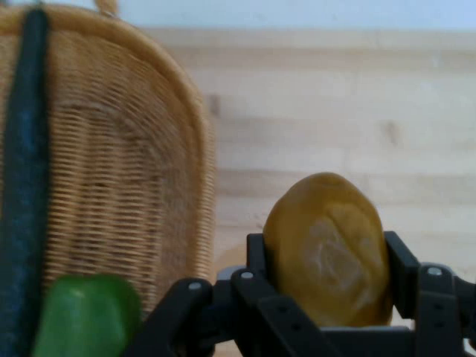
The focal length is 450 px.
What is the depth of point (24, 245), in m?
0.31
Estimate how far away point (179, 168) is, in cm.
36.5
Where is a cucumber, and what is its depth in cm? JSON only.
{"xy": [25, 134], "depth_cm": 32.1}
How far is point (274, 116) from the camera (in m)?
0.39
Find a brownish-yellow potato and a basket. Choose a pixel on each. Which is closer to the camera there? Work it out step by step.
Brownish-yellow potato: pixel (326, 247), depth: about 15.5 cm
Basket: pixel (132, 198), depth: about 36.3 cm
Comparison: 15.5 < 36.3
Closer to the camera: brownish-yellow potato
